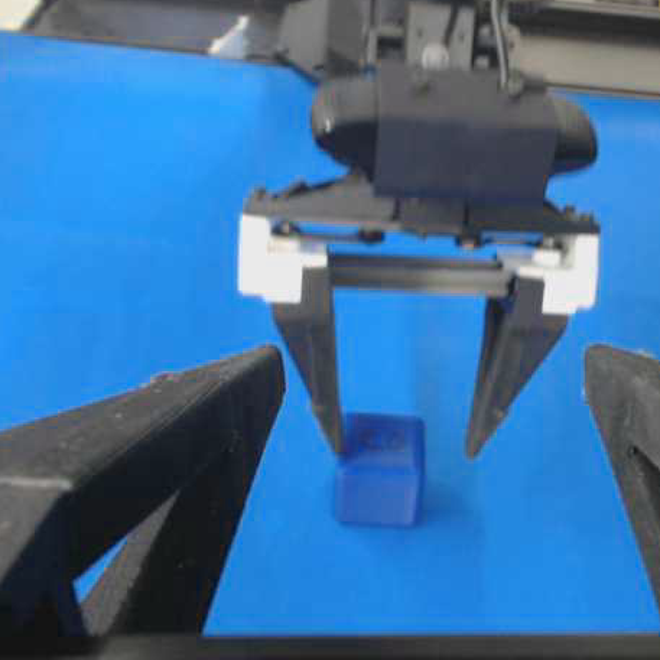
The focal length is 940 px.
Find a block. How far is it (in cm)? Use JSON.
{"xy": [381, 464], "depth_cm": 42.8}
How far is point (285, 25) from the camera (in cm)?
77.0
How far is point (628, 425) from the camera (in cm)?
13.9
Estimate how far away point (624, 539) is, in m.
0.46
